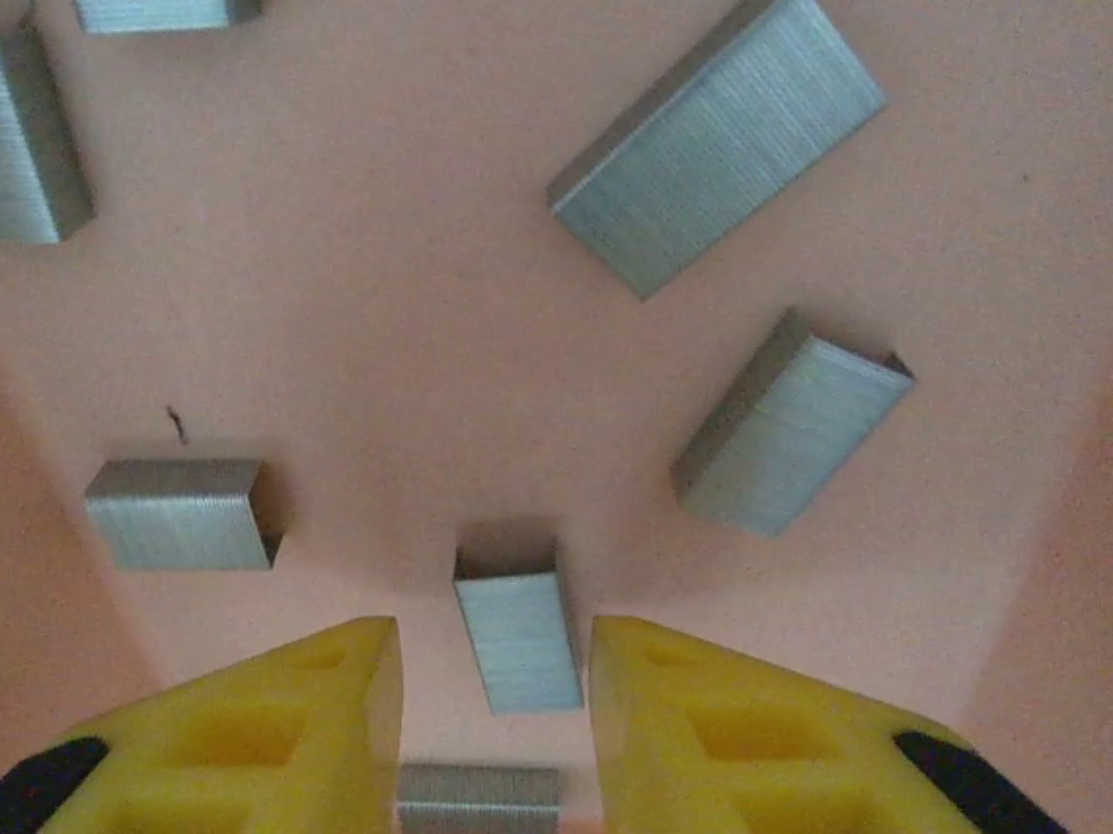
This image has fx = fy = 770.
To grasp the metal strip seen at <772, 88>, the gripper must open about 1.3 cm.
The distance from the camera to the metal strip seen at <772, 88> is 5.8 cm.
